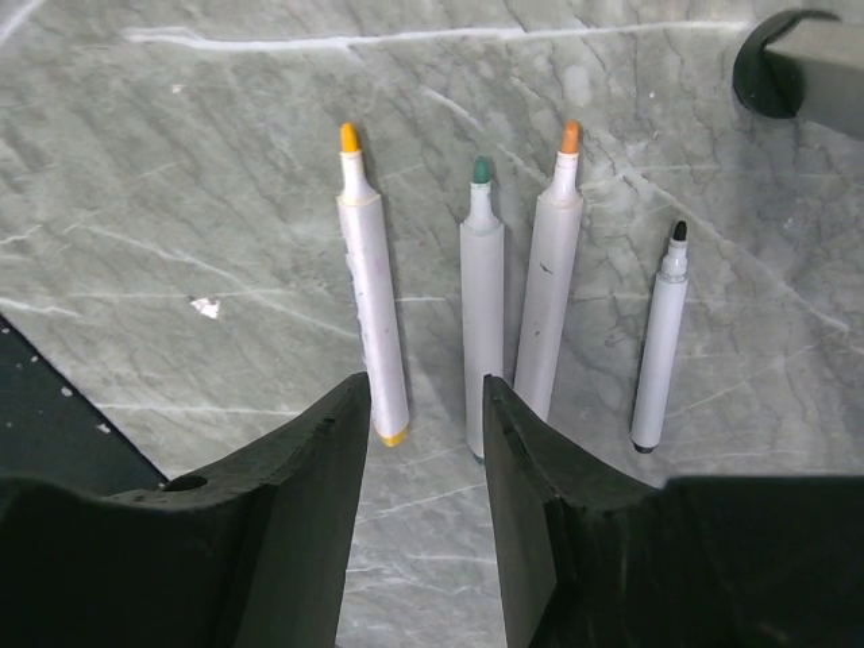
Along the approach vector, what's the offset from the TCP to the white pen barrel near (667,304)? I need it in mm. 26
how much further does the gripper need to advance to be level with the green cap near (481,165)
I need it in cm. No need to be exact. 4
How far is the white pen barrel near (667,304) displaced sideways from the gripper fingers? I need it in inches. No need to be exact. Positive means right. 3
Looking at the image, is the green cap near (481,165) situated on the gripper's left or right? right
